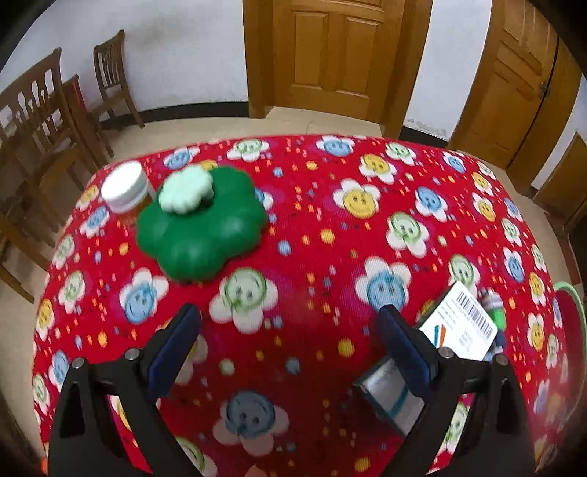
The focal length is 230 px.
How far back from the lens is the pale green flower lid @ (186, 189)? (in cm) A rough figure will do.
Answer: about 13 cm
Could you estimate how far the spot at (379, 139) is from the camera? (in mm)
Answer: about 223 mm
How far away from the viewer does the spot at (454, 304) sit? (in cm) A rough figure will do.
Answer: about 10 cm
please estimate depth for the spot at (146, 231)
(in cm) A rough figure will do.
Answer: about 13 cm
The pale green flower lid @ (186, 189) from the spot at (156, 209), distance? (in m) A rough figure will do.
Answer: about 0.03 m
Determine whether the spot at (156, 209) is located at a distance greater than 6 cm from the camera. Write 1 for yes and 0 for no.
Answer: 1
